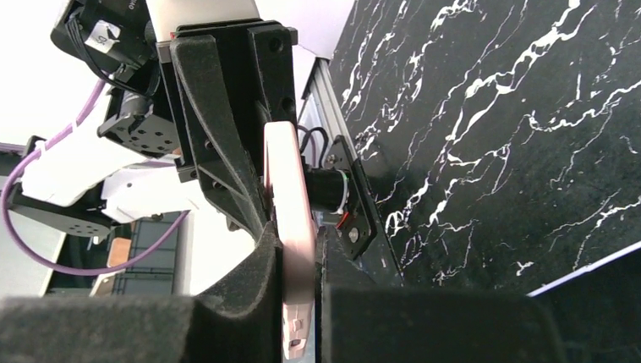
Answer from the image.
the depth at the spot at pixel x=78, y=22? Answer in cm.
~22.5 cm.
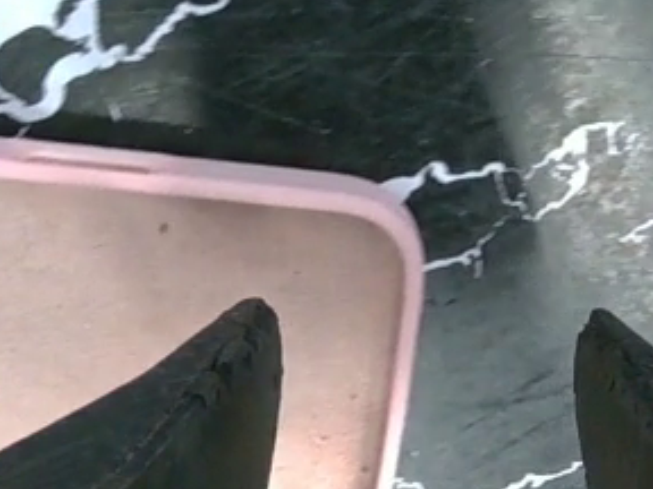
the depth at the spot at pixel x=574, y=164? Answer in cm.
~15.9 cm.
